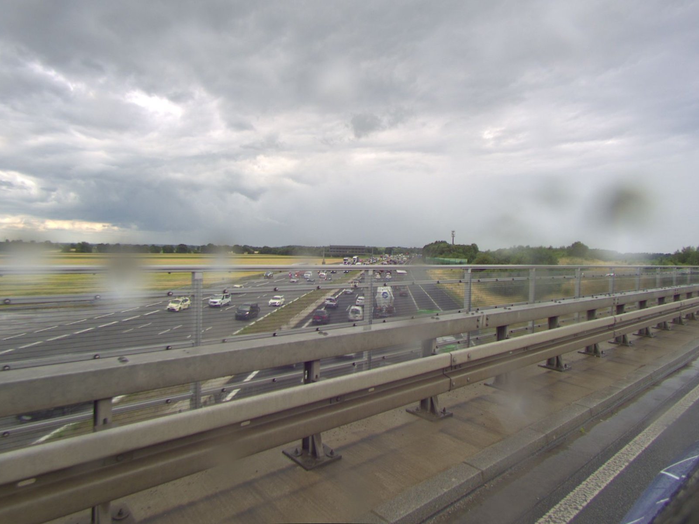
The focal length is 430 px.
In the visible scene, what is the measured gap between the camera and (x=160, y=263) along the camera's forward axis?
10.4 ft

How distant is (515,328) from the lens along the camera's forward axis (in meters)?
7.04

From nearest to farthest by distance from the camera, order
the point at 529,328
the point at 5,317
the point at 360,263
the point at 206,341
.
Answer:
1. the point at 5,317
2. the point at 360,263
3. the point at 529,328
4. the point at 206,341

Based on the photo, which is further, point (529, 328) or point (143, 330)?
point (143, 330)

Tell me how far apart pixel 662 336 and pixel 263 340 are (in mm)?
33110

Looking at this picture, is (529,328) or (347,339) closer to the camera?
(529,328)

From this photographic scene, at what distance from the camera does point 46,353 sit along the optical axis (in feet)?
114

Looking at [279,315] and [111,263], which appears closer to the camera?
[111,263]

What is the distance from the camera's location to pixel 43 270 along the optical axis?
274 centimetres

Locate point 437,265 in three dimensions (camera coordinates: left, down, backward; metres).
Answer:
(-1.12, 0.04, -5.58)

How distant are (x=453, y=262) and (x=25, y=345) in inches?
1712

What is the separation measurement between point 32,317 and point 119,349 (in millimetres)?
39652

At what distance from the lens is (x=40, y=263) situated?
2.70m

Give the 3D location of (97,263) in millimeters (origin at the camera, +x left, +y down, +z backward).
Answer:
(1738, 13, -2900)

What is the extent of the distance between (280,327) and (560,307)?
4051cm

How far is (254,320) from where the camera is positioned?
182 ft

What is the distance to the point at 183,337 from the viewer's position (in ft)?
142

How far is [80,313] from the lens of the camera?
2.88 m

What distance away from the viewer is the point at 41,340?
3841cm

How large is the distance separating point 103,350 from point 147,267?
1549 inches

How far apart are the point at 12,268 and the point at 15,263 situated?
0.04 meters

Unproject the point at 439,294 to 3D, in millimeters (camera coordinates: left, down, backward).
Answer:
(-1157, 400, -5707)

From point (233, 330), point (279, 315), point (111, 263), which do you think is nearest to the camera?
point (111, 263)
